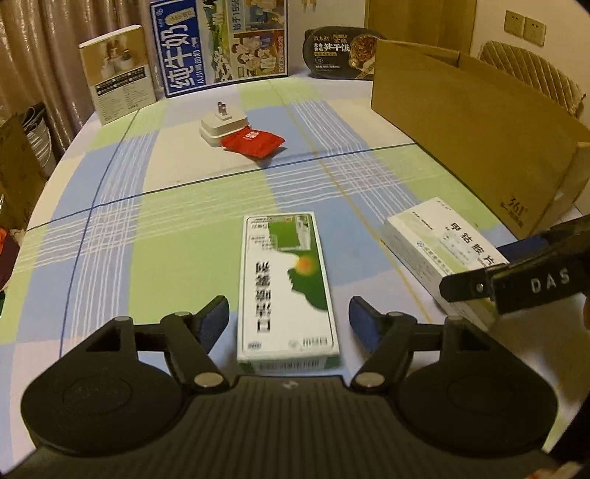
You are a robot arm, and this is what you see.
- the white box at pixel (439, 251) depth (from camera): 19 centimeters
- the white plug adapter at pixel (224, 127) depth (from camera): 33 centimeters
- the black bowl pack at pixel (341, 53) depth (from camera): 51 centimeters
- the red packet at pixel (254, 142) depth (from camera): 31 centimeters
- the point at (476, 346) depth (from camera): 7 centimeters
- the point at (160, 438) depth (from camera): 4 centimeters
